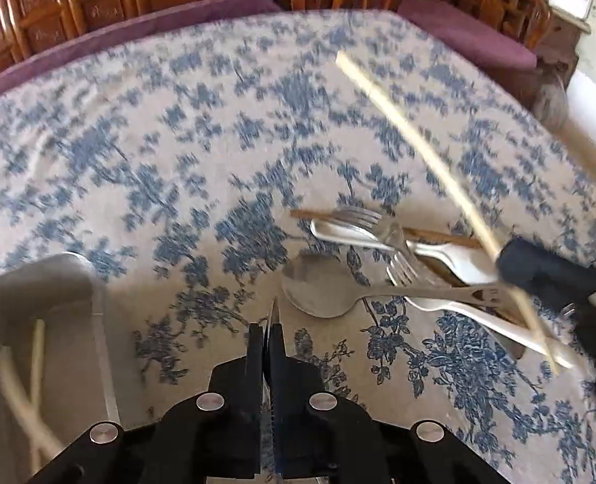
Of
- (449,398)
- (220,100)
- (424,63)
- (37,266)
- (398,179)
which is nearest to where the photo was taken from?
(37,266)

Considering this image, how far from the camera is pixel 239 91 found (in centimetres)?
34.9

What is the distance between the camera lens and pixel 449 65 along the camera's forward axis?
43.7 cm

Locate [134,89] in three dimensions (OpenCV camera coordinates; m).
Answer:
(-0.198, -0.191, 0.358)

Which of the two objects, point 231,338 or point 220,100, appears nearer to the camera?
point 231,338

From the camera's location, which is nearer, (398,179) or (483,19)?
(398,179)

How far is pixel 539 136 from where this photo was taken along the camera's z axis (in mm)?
353

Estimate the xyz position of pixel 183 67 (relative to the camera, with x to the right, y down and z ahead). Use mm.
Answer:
(-144, -229, 387)

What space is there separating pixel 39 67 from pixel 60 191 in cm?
83.5

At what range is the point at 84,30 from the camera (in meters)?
0.81

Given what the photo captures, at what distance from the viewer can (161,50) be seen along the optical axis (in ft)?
1.39

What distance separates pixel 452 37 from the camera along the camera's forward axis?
0.75m

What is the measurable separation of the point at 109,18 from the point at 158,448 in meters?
1.24

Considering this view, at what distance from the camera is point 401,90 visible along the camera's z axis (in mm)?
371

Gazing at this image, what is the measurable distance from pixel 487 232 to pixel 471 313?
0.08m

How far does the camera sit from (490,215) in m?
0.27

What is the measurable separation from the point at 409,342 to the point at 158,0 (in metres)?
1.20

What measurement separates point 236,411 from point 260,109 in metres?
0.31

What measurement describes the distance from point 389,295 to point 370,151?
14.3 cm

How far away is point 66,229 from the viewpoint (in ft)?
0.77

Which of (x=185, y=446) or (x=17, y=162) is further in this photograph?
(x=17, y=162)

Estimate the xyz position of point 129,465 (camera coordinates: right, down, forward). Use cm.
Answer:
(-3.8, 5.2, 5.9)

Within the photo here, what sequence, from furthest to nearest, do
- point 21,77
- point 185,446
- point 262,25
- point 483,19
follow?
point 483,19, point 21,77, point 262,25, point 185,446
